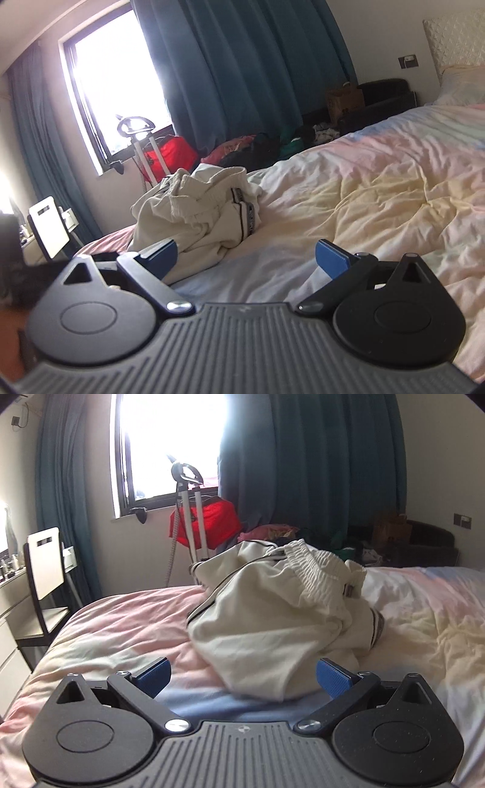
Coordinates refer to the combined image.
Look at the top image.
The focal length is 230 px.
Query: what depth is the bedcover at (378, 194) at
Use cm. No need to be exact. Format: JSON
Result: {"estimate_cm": 40}
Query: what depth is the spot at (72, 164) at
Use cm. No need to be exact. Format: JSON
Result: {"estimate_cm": 159}
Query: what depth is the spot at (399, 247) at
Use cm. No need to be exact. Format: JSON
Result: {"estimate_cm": 25}
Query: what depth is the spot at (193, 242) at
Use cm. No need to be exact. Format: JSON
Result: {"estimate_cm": 42}
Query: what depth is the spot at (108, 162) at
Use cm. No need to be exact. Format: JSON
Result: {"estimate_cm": 175}
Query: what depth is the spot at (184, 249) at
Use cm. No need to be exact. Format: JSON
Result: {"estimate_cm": 41}
